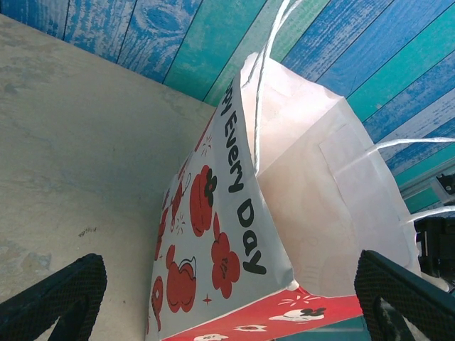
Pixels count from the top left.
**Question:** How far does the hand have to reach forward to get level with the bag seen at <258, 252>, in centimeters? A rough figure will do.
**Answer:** 4 cm.

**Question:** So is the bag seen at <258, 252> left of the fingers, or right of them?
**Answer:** Right.

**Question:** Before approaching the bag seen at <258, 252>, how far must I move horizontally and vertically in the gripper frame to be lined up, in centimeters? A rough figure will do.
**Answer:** 1 cm right, then 3 cm down.

